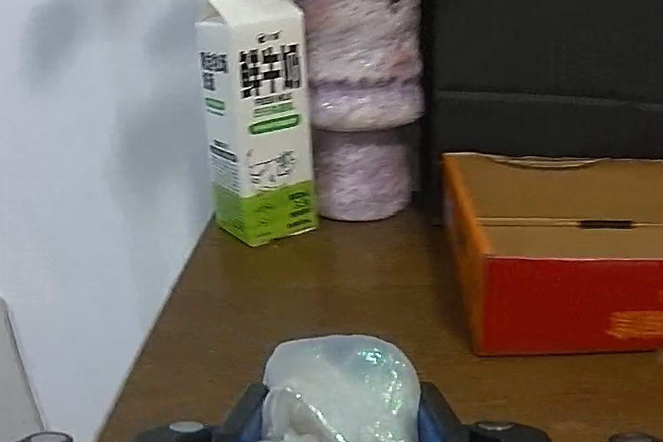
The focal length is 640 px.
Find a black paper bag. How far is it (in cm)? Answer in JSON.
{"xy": [554, 18], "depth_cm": 52.9}
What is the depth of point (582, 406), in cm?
34.2
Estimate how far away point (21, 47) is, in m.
0.661
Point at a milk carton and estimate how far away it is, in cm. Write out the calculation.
Location: (261, 120)
Endpoints: (205, 114), (308, 106)
Size in the image = √((308 - 205)² + (114 - 106)²) = 103 px
True size ≈ 9.1 cm
Distance = focal length × true size / size in the image = 640 × 9.1 / 103 = 56.5 cm
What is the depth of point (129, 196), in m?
0.733
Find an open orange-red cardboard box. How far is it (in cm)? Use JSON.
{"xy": [660, 306], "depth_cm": 36.9}
